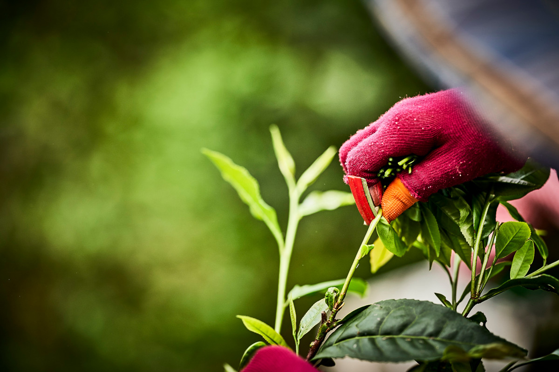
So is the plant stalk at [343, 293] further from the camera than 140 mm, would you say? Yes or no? yes
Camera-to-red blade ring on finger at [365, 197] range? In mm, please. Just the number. 316
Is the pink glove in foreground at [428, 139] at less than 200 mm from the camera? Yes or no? no
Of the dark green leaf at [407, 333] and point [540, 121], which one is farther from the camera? dark green leaf at [407, 333]
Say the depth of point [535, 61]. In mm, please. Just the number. 216
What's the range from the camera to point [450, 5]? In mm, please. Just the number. 223
